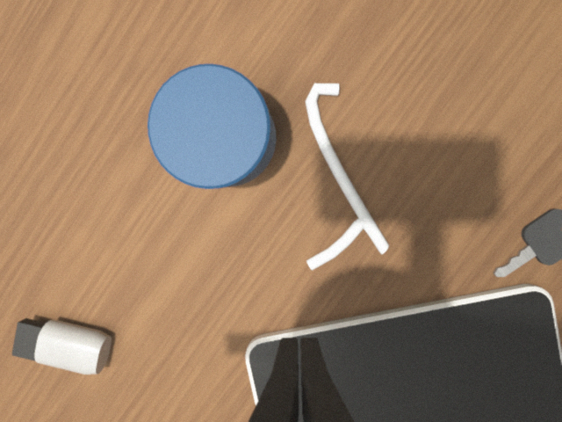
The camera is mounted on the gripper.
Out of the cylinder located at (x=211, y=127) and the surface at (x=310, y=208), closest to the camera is the cylinder located at (x=211, y=127).
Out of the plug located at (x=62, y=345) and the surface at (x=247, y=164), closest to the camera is the surface at (x=247, y=164).
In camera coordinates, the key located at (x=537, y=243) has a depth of 208 mm.
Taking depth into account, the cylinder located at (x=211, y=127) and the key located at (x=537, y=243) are 172 mm apart.
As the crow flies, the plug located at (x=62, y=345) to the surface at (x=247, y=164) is 138 mm.
